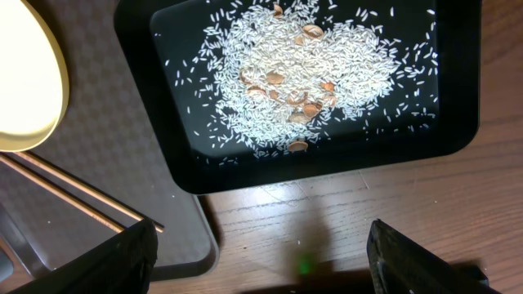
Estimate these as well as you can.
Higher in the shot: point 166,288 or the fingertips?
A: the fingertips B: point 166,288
A
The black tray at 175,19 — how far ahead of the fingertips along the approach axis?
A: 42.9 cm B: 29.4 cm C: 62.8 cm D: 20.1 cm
D
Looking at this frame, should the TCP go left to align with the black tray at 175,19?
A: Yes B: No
A
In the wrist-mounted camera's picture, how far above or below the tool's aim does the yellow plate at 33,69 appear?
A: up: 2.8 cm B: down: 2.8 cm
A
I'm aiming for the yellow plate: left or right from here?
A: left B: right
A
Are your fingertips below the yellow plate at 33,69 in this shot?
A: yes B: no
A
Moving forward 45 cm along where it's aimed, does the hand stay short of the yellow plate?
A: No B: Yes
A
